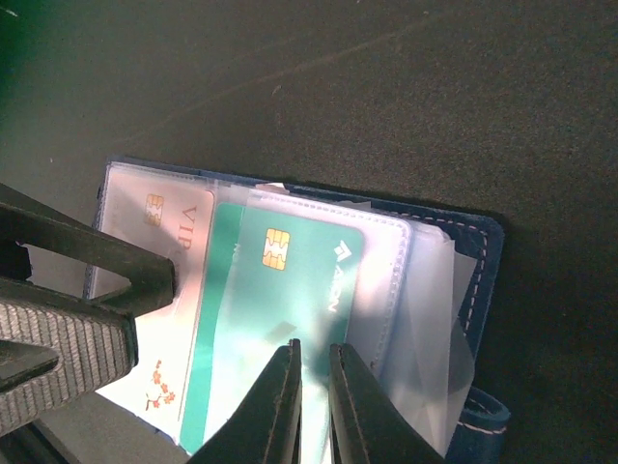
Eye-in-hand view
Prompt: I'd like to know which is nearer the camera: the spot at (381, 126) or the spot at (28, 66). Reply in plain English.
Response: The nearer one is the spot at (381, 126).

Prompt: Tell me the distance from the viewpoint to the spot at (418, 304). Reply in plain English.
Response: 9.1 cm from the camera.

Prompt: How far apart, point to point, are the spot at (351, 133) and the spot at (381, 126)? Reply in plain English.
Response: Roughly 0.9 cm.

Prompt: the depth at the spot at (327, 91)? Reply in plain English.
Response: 11.2 cm from the camera.

